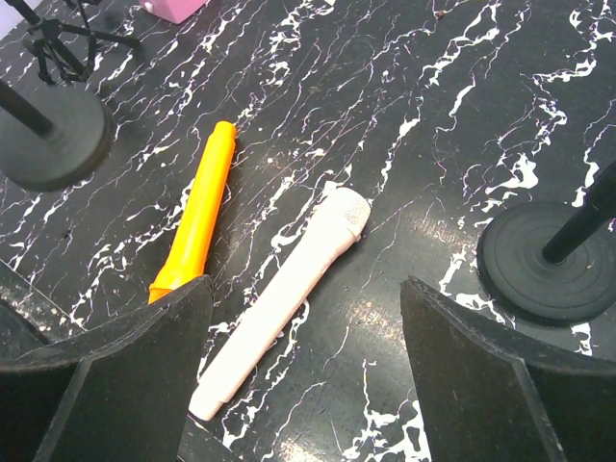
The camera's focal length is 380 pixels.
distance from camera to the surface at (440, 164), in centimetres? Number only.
38
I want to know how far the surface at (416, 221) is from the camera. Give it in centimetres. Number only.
36
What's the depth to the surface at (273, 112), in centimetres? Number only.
46
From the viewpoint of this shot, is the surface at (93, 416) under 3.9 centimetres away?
no
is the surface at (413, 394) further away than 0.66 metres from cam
no
